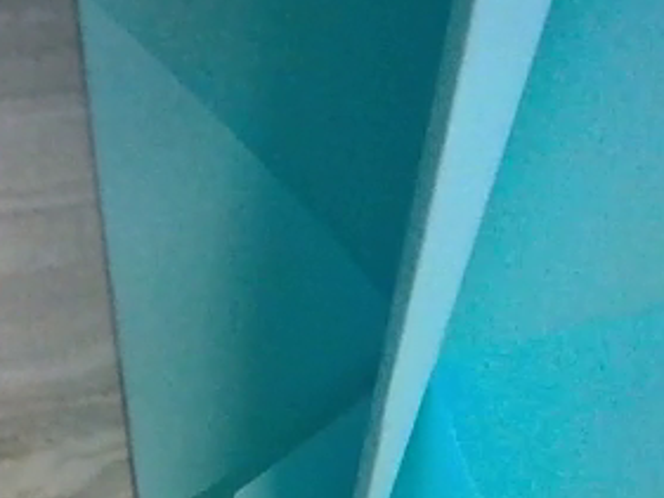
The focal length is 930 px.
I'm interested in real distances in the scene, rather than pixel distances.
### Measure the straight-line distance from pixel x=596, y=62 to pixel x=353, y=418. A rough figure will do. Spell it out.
three centimetres

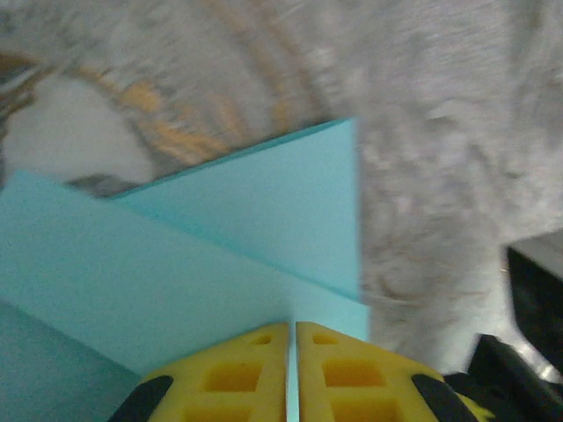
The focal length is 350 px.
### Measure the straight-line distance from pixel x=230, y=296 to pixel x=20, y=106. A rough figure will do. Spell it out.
five centimetres

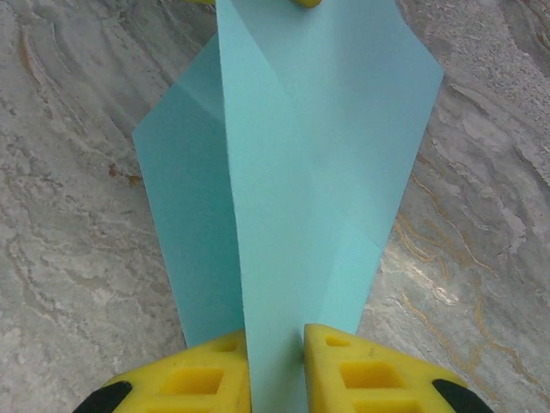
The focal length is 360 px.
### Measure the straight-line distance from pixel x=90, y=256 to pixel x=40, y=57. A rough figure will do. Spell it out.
eight centimetres

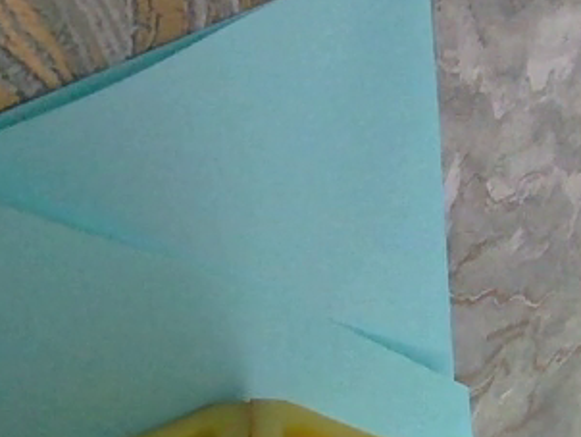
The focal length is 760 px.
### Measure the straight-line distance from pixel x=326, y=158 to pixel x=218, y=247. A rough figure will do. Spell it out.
two centimetres

